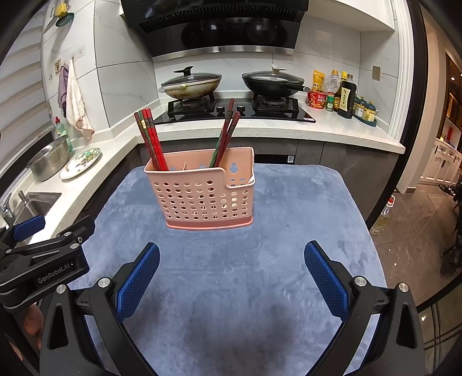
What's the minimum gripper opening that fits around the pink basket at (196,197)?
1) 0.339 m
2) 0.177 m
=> 2
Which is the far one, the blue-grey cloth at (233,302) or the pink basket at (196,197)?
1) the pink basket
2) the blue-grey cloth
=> 1
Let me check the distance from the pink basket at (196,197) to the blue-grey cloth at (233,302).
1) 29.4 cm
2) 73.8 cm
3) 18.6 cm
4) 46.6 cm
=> 3
